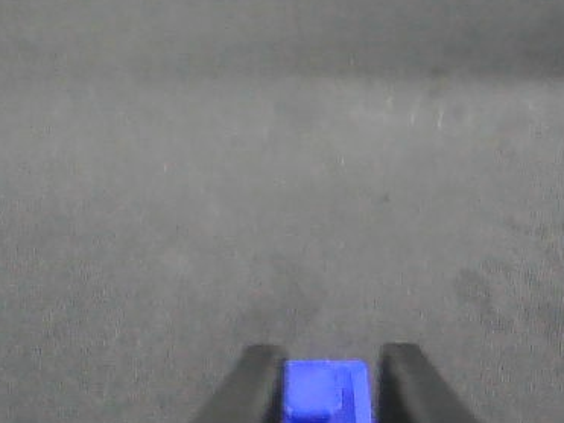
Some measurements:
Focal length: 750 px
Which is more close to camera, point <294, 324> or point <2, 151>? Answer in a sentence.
Depth-wise, of point <294, 324> and point <2, 151>, the nearer is point <294, 324>.
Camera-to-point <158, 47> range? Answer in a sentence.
The range from the camera to point <158, 47> is 23.1 inches.
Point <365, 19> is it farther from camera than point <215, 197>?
yes
